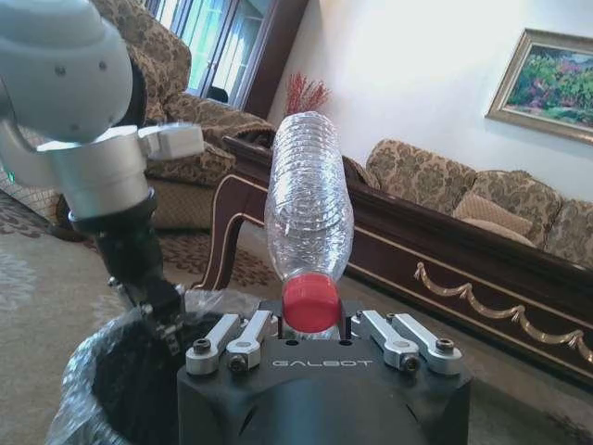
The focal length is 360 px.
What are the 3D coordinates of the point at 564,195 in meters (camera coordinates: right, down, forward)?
(1.893, -0.209, 2.492)

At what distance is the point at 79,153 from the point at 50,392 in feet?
1.786

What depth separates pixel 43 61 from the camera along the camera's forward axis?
216 mm

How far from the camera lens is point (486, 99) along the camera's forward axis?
270.3 cm

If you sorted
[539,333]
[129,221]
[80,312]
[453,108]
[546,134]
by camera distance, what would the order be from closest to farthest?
[129,221], [539,333], [80,312], [546,134], [453,108]

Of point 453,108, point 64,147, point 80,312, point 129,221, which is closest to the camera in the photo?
point 64,147

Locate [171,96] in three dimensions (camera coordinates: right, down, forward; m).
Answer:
(-0.674, -0.721, 2.029)

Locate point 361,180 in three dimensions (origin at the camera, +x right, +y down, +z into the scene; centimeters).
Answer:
(41.8, -26.9, 217.6)

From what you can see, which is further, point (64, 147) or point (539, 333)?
point (539, 333)

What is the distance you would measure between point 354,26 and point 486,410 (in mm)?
3067

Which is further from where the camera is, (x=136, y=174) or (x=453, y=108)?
(x=453, y=108)

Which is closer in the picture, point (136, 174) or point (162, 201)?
point (136, 174)

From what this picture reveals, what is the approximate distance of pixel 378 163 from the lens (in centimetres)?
271.8

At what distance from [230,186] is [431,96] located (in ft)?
7.836

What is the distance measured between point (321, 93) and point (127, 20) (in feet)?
5.997

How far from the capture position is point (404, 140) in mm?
2952

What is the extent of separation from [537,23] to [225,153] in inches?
99.14

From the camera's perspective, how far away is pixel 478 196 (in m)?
2.446

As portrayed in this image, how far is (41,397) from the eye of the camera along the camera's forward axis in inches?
23.08

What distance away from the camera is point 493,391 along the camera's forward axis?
1.287 meters

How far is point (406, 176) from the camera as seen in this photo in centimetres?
262.0

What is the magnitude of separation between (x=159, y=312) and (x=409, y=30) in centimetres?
330.8

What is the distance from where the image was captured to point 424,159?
102.59 inches
